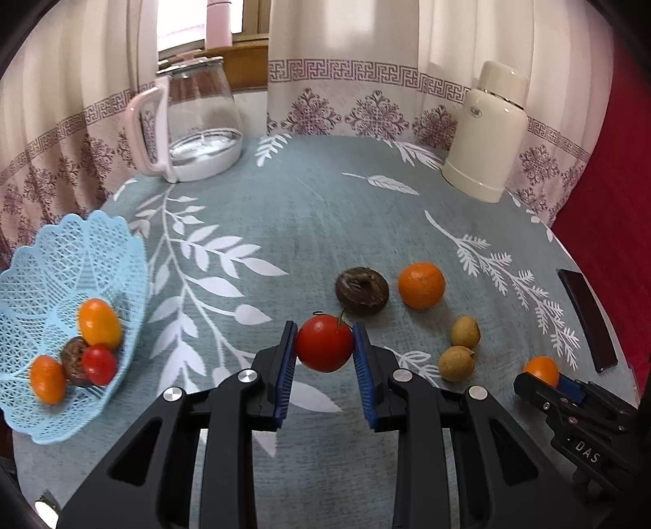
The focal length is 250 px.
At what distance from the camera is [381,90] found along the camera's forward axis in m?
0.45

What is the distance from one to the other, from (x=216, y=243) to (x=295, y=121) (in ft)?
1.22

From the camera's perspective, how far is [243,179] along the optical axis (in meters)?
0.33

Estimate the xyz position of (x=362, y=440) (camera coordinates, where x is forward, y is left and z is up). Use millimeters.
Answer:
(127, -25, -107)

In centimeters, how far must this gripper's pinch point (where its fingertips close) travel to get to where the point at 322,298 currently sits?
7.3

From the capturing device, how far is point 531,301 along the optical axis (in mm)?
207

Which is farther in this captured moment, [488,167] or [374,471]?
[488,167]

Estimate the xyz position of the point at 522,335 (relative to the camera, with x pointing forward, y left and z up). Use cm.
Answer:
(17.8, -19.2, -6.6)

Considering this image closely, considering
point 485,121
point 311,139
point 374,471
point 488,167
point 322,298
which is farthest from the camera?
point 311,139

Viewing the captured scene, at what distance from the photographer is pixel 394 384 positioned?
73 mm

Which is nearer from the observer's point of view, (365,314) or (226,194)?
(365,314)

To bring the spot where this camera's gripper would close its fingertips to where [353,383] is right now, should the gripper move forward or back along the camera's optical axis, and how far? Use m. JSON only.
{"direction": "forward", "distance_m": 0.024}

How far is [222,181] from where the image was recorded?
32.8 centimetres

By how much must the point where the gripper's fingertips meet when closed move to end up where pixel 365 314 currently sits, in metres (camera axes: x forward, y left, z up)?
(0.056, -0.033, -0.001)

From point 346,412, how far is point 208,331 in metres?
0.12

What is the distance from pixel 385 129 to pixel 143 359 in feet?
1.99

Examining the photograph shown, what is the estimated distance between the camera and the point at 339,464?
0.377 feet

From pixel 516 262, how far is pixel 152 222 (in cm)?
45.9

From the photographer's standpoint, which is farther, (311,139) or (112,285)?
(311,139)

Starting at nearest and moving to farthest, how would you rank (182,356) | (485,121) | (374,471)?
(374,471) < (182,356) < (485,121)

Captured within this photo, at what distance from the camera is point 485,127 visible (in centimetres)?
28.5

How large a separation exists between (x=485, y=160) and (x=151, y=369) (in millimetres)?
495

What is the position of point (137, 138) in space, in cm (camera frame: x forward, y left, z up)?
(23.3, 24.7, 17.1)

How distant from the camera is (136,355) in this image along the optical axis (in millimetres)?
147

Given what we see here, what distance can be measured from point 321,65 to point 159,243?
47.3cm

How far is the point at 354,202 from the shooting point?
0.30 m

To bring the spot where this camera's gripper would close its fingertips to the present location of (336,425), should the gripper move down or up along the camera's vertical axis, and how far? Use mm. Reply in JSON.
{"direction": "down", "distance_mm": 64}
